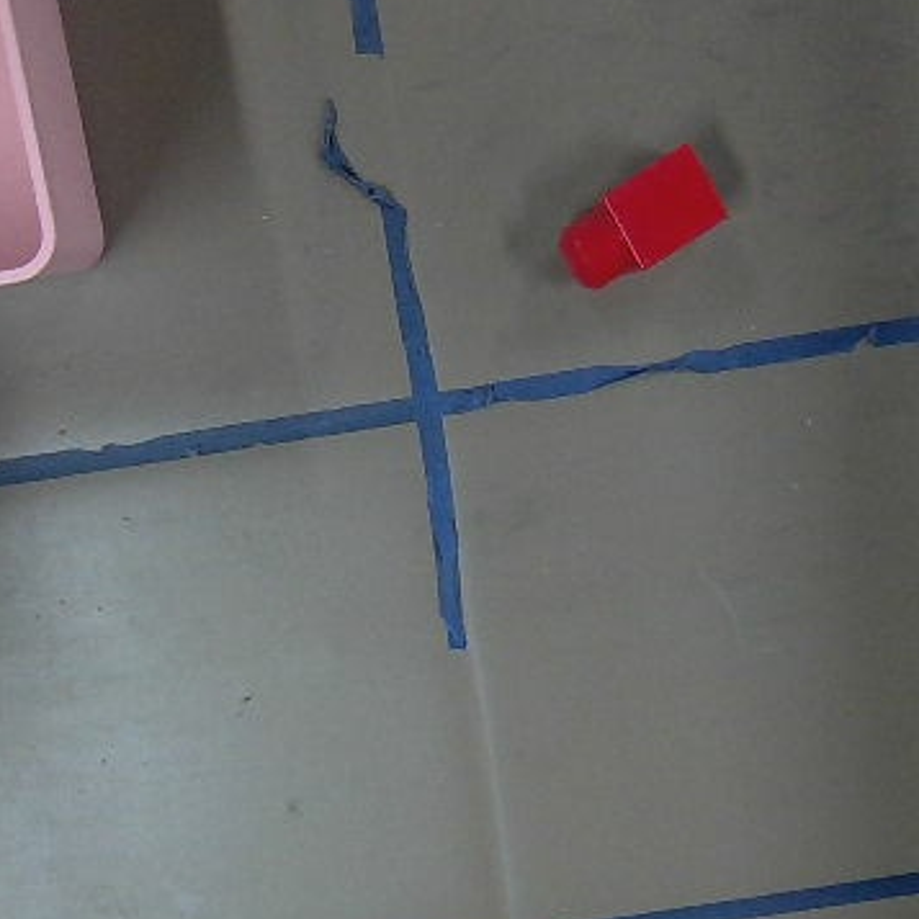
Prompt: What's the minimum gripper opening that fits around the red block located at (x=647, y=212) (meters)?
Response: 0.033 meters.

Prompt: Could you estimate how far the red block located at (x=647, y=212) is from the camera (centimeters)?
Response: 43.7 centimeters.

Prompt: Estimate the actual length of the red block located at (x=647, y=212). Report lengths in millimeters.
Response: 60 millimeters.

